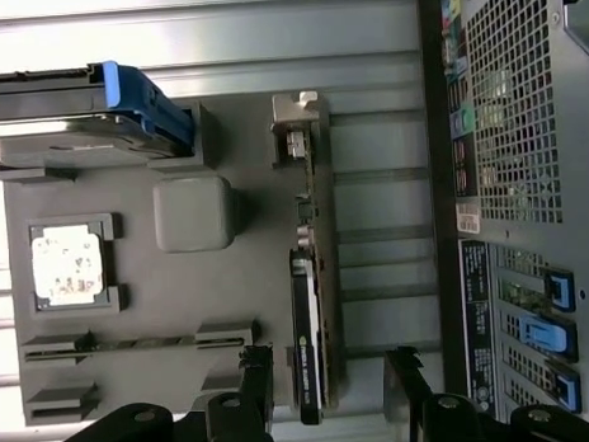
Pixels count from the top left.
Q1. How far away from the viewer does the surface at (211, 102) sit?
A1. roughly 33.3 cm

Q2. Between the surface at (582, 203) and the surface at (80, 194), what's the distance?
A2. roughly 28.9 cm

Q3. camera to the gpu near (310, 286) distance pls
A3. roughly 25.8 cm

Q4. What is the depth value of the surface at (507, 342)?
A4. roughly 30.5 cm

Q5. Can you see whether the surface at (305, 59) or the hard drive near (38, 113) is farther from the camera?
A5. the surface at (305, 59)

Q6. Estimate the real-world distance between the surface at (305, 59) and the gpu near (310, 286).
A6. roughly 16.2 cm

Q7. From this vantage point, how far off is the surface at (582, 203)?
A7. roughly 18.2 cm

